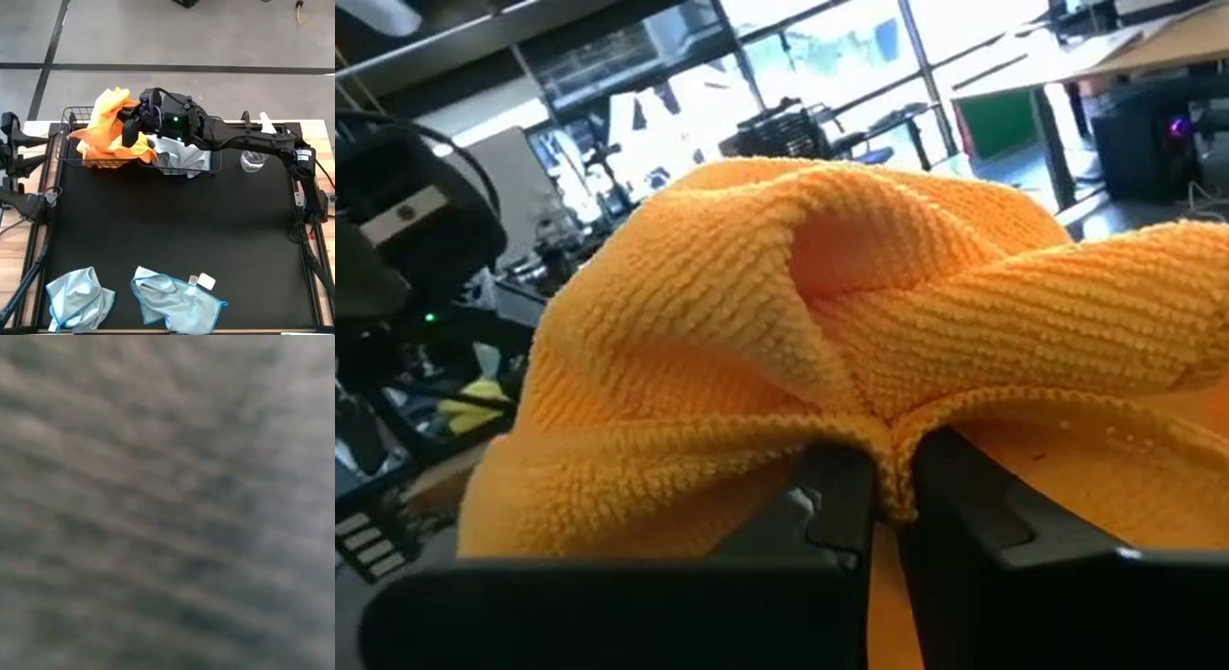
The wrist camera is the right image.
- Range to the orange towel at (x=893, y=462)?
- Approx. 0.09 m
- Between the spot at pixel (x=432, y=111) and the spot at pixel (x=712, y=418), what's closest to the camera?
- The spot at pixel (x=712, y=418)
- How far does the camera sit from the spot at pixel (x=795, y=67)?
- Approx. 3.98 m
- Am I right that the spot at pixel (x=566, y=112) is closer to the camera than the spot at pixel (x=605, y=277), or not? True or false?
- False
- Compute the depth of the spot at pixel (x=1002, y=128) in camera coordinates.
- Approx. 3.98 m
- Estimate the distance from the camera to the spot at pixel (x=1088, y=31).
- Approx. 3.11 m
